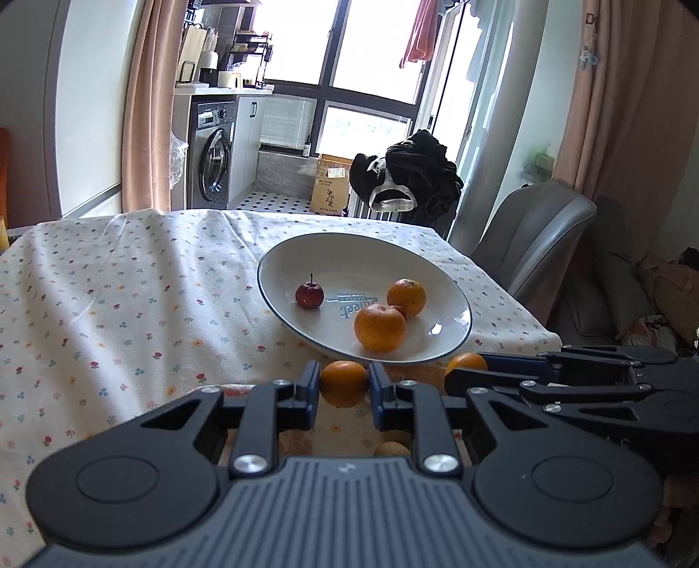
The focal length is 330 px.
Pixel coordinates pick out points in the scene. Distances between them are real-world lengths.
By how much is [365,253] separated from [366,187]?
914 mm

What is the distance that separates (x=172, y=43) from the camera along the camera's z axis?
79.2cm

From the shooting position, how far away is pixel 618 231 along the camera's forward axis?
104.8cm

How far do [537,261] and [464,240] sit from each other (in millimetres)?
521

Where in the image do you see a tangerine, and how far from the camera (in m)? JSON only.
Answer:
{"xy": [343, 381], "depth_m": 0.132}

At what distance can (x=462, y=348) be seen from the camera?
31.1 centimetres

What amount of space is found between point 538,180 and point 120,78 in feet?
5.429

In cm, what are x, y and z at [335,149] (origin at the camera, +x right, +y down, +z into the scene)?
(-9.4, -126.7, 270.1)

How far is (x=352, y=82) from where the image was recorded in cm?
232.4

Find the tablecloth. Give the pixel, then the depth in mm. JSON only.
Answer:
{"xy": [130, 306], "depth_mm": 259}

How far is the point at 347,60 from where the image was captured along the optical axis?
220.5cm

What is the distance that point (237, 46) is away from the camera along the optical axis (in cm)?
203.0

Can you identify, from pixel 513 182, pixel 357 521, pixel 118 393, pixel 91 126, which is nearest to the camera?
pixel 357 521

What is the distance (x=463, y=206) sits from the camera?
131.0 centimetres

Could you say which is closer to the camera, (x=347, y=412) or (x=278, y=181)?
(x=347, y=412)

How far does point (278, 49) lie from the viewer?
2196 millimetres

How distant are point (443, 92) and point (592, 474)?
236.0cm

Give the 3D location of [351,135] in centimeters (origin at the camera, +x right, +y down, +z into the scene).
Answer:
(4.6, -138.1, 264.1)

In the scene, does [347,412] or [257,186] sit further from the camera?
[257,186]
